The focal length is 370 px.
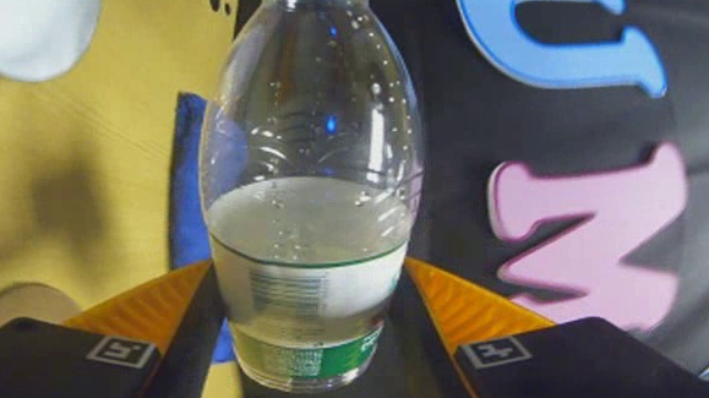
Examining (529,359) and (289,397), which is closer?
(529,359)

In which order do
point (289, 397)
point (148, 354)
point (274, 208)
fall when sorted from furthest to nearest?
point (289, 397) > point (274, 208) > point (148, 354)

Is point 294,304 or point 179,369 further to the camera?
point 294,304

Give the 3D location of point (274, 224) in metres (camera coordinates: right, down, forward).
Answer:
(-0.021, 0.008, 0.100)

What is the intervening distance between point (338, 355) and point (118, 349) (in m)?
0.081

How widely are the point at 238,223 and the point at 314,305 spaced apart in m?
0.037

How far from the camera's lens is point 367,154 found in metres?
0.097

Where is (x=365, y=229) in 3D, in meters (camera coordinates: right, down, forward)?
(0.003, 0.010, 0.104)

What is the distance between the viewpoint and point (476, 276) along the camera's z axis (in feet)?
1.585

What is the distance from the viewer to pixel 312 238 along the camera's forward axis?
10.1 cm

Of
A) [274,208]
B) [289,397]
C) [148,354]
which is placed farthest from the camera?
[289,397]

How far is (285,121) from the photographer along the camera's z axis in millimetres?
92

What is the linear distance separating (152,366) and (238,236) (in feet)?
0.167

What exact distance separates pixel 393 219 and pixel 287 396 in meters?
0.550

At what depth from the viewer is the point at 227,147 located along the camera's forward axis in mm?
97

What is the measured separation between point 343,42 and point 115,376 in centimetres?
11.1

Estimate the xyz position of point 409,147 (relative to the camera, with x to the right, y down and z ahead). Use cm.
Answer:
(1.6, -1.6, 10.6)

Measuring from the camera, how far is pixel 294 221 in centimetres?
10.0

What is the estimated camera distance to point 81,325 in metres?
0.079

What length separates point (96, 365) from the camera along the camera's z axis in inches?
2.33

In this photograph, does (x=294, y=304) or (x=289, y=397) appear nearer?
(x=294, y=304)

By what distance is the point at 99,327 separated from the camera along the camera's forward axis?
0.266 feet
